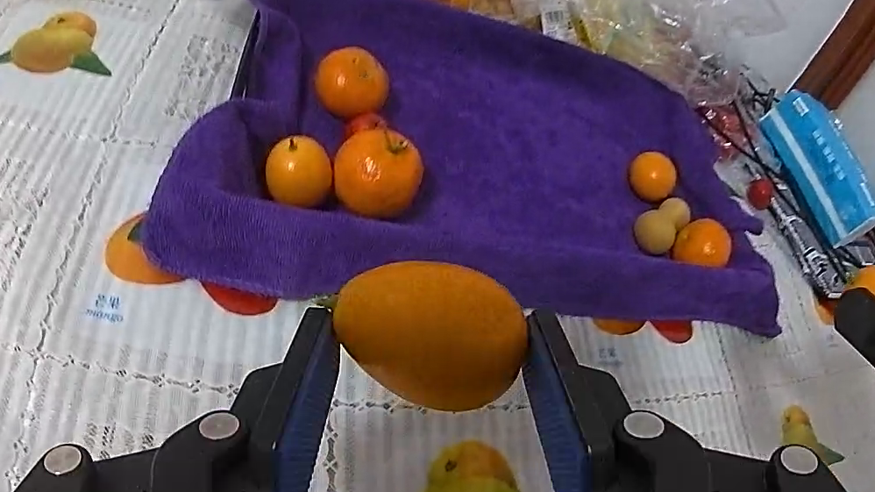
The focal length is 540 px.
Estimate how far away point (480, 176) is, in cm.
31.7
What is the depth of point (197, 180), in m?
0.207
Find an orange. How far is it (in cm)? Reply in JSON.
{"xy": [377, 165], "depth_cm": 24.6}
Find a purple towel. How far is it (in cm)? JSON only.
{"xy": [528, 129], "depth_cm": 36.6}
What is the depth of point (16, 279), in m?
0.179
